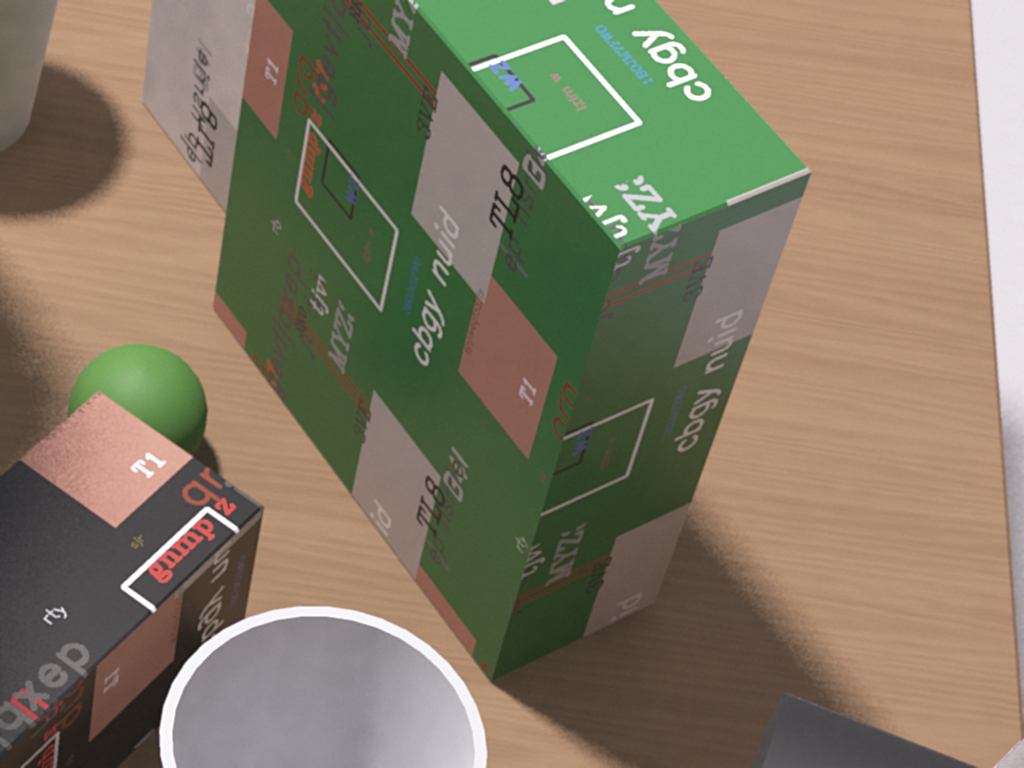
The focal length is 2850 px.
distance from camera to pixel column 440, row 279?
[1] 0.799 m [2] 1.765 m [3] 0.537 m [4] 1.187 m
1

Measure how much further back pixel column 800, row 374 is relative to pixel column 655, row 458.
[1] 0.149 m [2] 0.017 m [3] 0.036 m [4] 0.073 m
1

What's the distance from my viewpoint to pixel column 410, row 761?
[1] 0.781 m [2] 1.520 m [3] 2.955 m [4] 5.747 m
1

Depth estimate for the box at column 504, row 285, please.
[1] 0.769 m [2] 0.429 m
1

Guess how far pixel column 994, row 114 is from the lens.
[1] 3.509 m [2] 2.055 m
2

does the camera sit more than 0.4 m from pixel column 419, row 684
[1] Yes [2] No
1

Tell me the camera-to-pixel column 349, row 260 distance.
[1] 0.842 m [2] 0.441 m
1

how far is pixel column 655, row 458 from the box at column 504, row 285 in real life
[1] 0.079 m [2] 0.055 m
1

